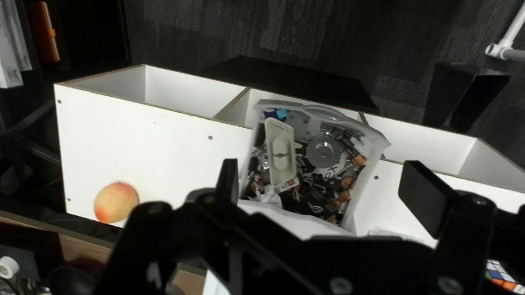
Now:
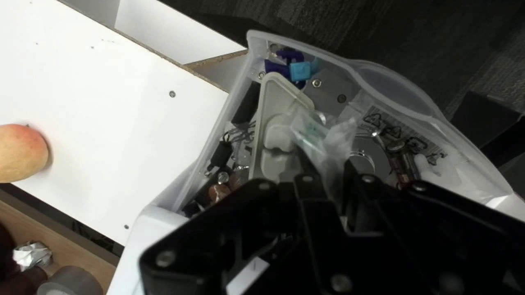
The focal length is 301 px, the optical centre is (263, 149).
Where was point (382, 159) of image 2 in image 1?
[335, 144]
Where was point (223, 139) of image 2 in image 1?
[252, 156]
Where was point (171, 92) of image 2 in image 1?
[209, 136]
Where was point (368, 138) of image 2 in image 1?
[325, 135]
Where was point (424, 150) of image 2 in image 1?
[353, 134]
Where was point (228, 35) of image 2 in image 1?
[229, 80]
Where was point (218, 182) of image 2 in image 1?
[255, 180]
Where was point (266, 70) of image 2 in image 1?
[265, 116]
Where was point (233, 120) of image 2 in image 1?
[255, 145]
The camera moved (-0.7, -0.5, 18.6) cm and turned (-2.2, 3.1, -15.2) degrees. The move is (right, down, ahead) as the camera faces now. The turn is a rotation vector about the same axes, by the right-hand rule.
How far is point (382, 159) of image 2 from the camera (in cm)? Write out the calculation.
In image 1: (335, 144)
Lens distortion: small
Without the rotation = (335, 144) rotated by (2.2, -3.1, 15.2) degrees = (319, 149)
Parallax in x = 319 − 382 = -63 px
Pixels from centre = 319 − 263 = 56 px
Depth = (focal length × move right − pixels from centre × move ahead) ÷ parallax = (301 × (-0.7) − 56 × 18.6) ÷ (-63) = (-210.7 − 1041.6) ÷ (-63) = -1252.3 ÷ (-63) = 19.9 cm
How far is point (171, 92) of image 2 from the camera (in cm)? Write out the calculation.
In image 1: (209, 136)
Lens distortion: small
Without the rotation = (209, 136) rotated by (2.2, -3.1, 15.2) degrees = (199, 108)
Parallax in x = 199 − 171 = 28 px
Pixels from centre = 199 − 263 = -64 px
Depth = (focal length × move right − pixels from centre × move ahead) ÷ parallax = (301 × (-0.7) − (-64) × 18.6) ÷ 28 = (-210.7 − (-1190.4)) ÷ 28 = 979.7 ÷ 28 = 35.0 cm
